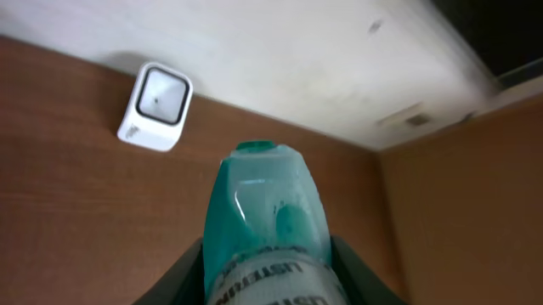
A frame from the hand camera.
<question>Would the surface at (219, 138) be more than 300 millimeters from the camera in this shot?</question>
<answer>yes</answer>
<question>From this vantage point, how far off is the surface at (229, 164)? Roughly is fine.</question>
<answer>I'd estimate 92 millimeters.</answer>
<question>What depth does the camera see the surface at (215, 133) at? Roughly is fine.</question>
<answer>That's 587 millimeters.</answer>
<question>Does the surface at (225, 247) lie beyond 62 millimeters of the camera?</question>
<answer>yes</answer>
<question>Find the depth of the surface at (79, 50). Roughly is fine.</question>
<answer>Somewhere near 446 millimeters.</answer>
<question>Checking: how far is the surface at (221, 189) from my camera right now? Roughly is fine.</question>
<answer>Around 86 millimeters.</answer>
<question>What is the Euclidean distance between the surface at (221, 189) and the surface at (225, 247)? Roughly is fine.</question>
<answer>Best guess: 18 millimeters.</answer>
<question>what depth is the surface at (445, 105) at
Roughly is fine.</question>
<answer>I'd estimate 720 millimeters.</answer>
